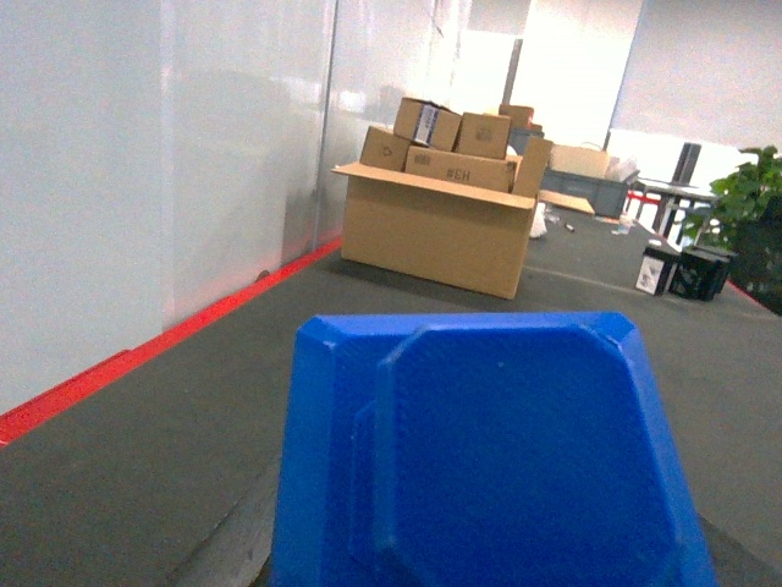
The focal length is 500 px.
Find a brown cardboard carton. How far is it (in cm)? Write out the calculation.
Pixel: (493, 174)
Opposite edges: (407, 156), (513, 177)
Span in pixels = sqrt((513 - 407)^2 + (177 - 156)^2) = 108 px
Physical span ≈ 26.3 cm
Depth = focal length * physical span / span in pixels = 500 * 26.3 / 108 = 121.8 cm
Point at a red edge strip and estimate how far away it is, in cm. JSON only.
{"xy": [42, 409], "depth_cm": 58.6}
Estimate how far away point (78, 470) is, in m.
0.498
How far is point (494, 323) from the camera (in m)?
0.064
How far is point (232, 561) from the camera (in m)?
0.073
